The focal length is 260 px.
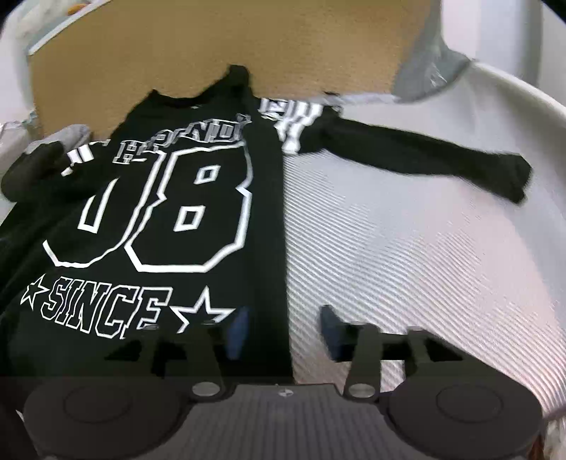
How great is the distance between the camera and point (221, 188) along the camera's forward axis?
30.0cm

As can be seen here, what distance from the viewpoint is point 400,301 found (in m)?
0.179

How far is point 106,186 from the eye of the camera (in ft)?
0.976

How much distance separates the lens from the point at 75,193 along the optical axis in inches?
12.19

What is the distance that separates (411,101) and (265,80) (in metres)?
0.301

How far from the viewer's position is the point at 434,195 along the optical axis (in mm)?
257

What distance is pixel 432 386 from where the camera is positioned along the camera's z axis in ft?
0.169

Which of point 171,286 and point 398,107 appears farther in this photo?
point 398,107

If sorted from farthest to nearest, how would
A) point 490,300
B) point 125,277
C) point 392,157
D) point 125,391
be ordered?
point 392,157, point 125,277, point 490,300, point 125,391

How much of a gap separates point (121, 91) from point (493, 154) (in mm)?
751

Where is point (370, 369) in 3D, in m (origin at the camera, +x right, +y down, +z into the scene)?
(0.023, 0.032, 0.064)

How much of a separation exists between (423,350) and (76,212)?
1.283 ft

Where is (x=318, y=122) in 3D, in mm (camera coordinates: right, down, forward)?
(49, -197, 370)

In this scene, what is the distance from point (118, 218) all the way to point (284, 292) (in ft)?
0.780

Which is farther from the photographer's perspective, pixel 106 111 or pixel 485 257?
pixel 106 111

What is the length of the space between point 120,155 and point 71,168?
98 millimetres

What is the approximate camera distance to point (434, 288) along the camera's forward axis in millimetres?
181

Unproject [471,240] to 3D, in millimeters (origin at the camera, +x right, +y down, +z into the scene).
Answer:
(178, -9, 208)

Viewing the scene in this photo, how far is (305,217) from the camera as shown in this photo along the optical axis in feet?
0.857

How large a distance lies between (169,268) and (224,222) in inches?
2.86

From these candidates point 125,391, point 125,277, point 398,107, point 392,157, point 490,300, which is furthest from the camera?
point 398,107

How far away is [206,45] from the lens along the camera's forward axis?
402 mm

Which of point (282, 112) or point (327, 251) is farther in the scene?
point (282, 112)
